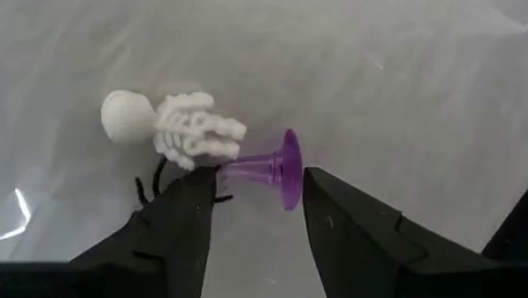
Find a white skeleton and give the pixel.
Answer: x=174, y=125
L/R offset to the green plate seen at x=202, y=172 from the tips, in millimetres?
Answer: This photo doesn't show any green plate.
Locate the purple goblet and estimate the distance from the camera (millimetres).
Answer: x=268, y=169, 106 mm
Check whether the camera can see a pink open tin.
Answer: Nope.
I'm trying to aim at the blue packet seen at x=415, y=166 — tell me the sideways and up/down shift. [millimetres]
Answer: I can't spot any blue packet.
